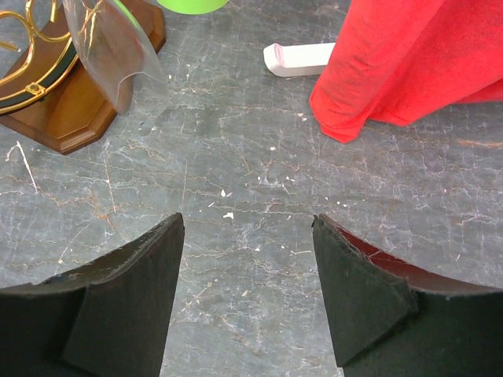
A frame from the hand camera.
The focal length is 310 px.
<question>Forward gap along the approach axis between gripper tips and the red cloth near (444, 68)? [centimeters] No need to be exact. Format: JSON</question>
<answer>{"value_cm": 16}</answer>
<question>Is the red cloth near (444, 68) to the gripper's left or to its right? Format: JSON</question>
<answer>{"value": "right"}</answer>
